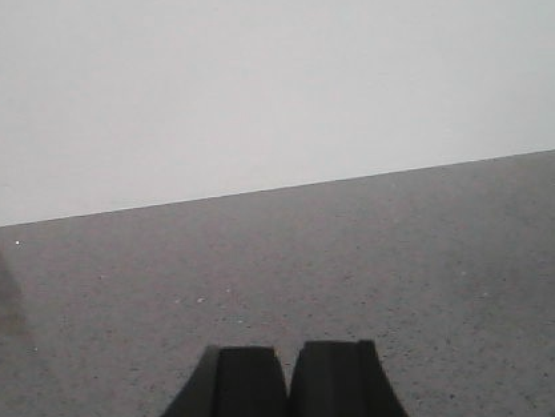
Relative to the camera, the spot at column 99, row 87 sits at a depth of 27.6 inches.
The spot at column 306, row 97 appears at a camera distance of 27.5 inches.
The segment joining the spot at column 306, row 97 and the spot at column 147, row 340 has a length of 13.9 inches.
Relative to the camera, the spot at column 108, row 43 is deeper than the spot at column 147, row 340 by 10.0 inches.
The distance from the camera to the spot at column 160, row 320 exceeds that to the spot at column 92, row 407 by 3.6 inches.
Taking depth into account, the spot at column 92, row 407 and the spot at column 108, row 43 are 17.0 inches apart.
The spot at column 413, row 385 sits 13.3 inches from the camera.
